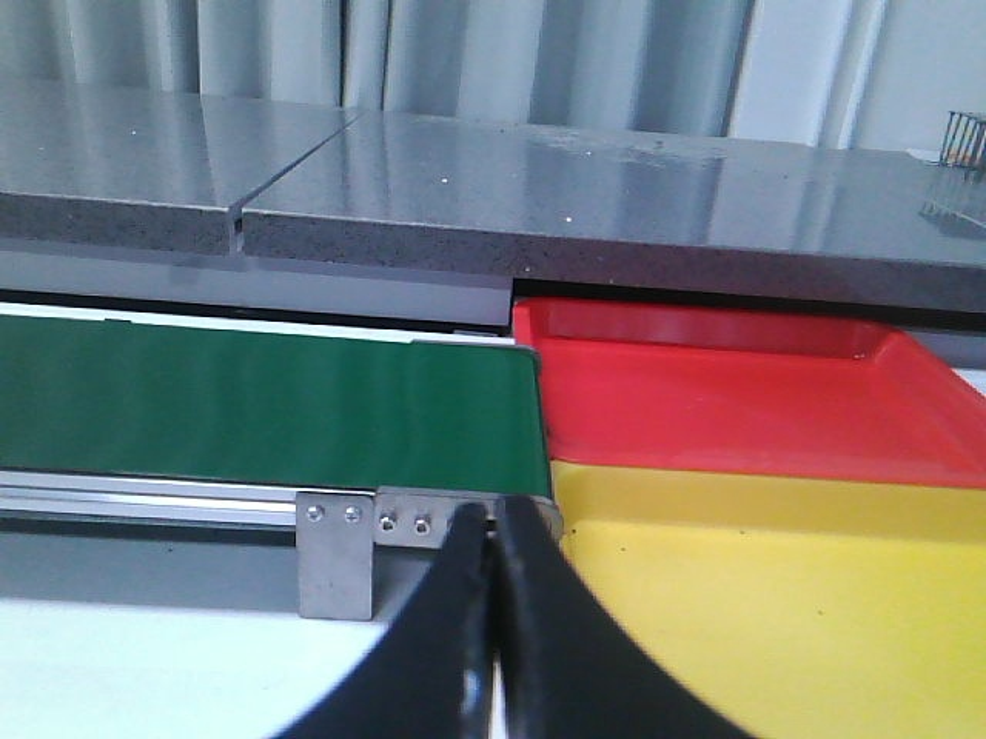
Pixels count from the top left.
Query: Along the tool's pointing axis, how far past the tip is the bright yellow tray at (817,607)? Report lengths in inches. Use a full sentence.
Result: Along the gripper's pointing direction, the bright yellow tray at (817,607) lies ahead of the fingertips by 8.2 inches.
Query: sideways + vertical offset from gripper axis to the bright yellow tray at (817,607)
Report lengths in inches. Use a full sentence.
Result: The gripper is lined up with the bright yellow tray at (817,607) once it moves 6.1 inches right and 6.9 inches down.
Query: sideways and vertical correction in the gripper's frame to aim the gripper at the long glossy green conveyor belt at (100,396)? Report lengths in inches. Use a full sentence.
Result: In the end effector's frame, pointing the fingers straight at the long glossy green conveyor belt at (100,396) calls for a shift of 7.7 inches left and 3.2 inches down.
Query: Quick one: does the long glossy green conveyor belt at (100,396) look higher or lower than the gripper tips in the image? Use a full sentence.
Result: The long glossy green conveyor belt at (100,396) is higher in the image.
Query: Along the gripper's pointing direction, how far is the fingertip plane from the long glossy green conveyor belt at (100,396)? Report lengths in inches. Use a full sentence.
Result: Along the tool axis, the long glossy green conveyor belt at (100,396) sits beyond the tool tip by 9.6 inches.
